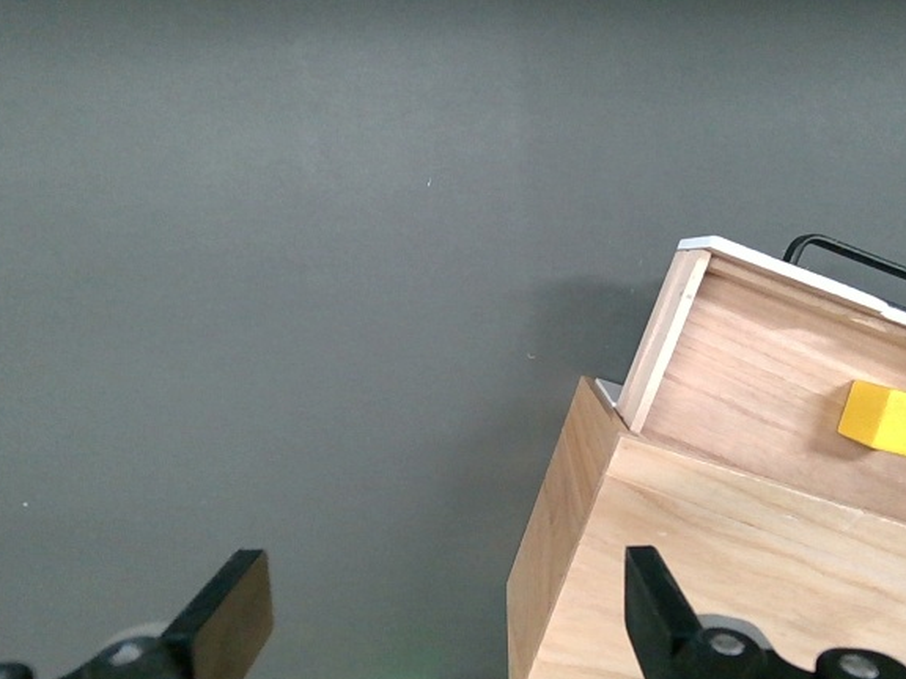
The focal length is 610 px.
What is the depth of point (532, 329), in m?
0.639
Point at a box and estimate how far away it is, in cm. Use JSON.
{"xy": [735, 571], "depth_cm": 45.4}
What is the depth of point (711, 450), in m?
0.527
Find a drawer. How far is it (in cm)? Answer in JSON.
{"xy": [765, 382], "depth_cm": 51.9}
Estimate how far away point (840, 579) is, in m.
0.456
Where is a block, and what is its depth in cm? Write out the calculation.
Location: (894, 418)
Edges: (883, 450), (900, 390)
Size in the image = √((900 − 883)² + (450 − 390)²) = 62 px
Physical size ≈ 4.9 cm
Depth = focal length × physical size ÷ size in the image = 610 × 4.9 ÷ 62 = 48.2 cm
